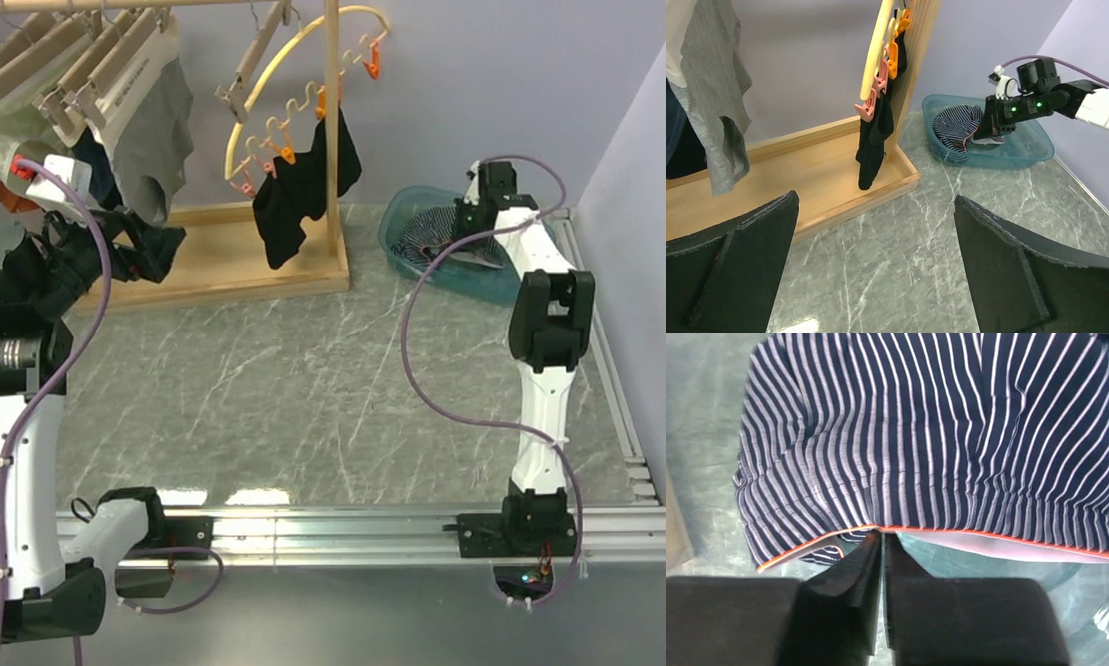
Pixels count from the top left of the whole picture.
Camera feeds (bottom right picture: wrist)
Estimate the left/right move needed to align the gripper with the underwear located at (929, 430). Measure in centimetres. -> 2.3 centimetres right
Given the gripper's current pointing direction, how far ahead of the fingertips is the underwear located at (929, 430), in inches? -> 1.1 inches
